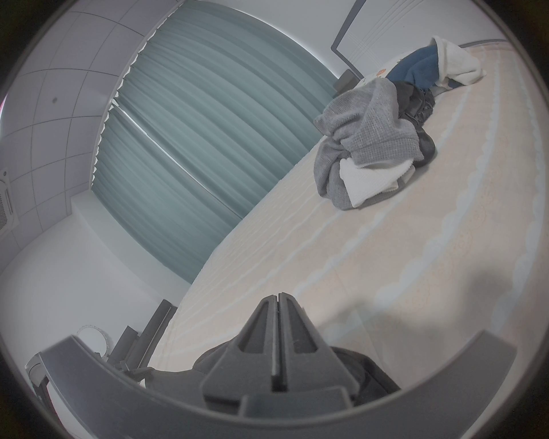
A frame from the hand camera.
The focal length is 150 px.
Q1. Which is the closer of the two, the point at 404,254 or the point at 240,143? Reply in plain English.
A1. Of the point at 404,254 and the point at 240,143, the camera is closer to the point at 404,254.

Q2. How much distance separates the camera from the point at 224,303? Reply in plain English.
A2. The distance between the lens and the point at 224,303 is 345 mm.

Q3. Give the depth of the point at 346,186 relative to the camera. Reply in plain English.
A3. From the lens, the point at 346,186 is about 201 mm away.

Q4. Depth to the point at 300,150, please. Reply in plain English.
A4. Measured from the camera, the point at 300,150 is 1275 mm away.

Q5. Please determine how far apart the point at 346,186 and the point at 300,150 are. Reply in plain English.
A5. Measured point to point, the point at 346,186 and the point at 300,150 are 1230 mm apart.

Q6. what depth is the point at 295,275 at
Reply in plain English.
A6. The point at 295,275 sits 214 mm from the camera.

